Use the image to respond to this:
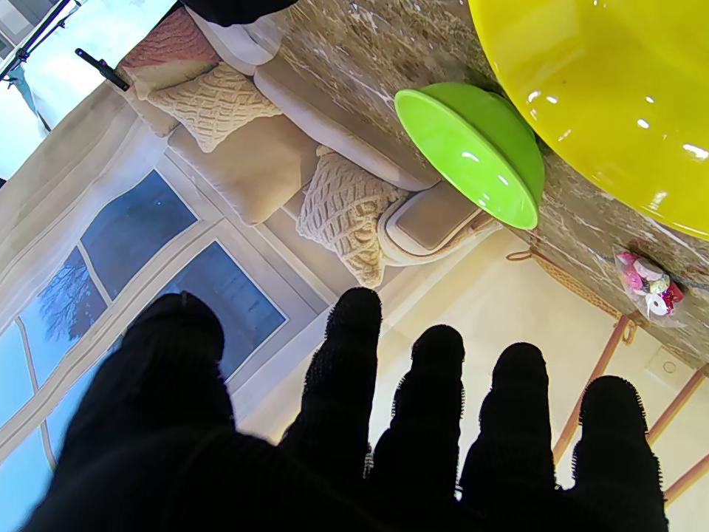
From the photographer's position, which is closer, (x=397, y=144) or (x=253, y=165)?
(x=397, y=144)

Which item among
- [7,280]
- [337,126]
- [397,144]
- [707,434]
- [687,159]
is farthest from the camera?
[7,280]

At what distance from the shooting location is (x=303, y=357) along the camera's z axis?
0.587m

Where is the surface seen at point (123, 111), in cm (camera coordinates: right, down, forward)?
(-49.3, -32.9, 90.3)

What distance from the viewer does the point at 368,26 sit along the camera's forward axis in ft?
1.164

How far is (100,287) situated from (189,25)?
22.61 inches

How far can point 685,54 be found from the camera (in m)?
0.136

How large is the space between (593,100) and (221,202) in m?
0.685

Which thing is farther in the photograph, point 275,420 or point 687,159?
point 275,420

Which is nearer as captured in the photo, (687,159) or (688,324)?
(687,159)

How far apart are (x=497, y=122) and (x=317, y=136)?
1.760ft

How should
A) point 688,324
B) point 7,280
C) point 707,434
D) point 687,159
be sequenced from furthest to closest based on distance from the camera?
point 7,280 > point 707,434 > point 688,324 > point 687,159

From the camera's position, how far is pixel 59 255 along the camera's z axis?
844 mm

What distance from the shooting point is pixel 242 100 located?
2.713 ft

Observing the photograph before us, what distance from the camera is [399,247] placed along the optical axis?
0.618 metres

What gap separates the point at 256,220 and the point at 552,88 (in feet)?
1.950

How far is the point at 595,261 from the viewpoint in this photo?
40.6 centimetres

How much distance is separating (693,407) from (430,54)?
51.1cm

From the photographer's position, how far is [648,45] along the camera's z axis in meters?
0.143

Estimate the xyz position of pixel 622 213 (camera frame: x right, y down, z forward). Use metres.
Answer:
(0.198, -0.039, 0.285)

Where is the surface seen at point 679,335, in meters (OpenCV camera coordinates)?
(0.339, 0.072, 0.393)

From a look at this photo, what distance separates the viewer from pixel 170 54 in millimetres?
885

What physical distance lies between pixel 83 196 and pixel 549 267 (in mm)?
907
